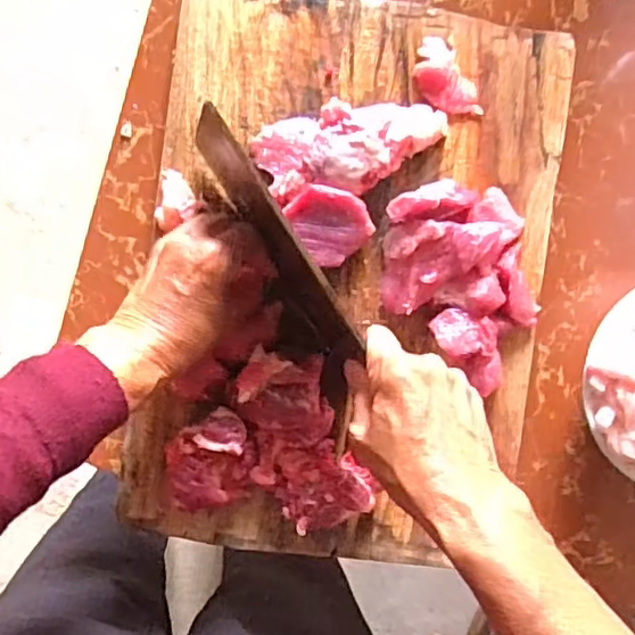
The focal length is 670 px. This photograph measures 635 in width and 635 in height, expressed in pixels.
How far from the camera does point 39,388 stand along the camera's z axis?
320 mm

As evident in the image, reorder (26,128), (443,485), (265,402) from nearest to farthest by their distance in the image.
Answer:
(443,485) < (265,402) < (26,128)

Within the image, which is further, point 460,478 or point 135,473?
point 135,473

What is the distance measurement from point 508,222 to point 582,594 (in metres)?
0.240

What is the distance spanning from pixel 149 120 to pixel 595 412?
1.205 feet

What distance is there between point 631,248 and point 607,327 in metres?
0.088

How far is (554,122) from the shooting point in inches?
18.59

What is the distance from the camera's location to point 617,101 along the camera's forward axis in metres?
0.497

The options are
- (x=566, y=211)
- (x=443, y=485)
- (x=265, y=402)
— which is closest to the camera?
(x=443, y=485)

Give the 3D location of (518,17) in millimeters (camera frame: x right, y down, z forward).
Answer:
(146, -218, 487)

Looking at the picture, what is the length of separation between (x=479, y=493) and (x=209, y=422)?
186 mm

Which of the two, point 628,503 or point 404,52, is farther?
point 628,503

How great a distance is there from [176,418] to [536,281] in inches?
10.63

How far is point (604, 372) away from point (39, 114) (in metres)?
0.951

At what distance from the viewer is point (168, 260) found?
0.378 meters

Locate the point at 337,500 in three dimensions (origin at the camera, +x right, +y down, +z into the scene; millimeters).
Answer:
(13, 118, 433)

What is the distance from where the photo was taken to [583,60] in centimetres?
49.6

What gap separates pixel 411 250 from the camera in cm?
44.2

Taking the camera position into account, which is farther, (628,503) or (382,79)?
(628,503)

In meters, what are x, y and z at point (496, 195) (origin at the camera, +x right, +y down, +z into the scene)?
(0.123, -0.084, 0.458)

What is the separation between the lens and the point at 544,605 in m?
0.301

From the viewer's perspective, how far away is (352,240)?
0.448m

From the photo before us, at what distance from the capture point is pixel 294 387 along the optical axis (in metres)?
0.426
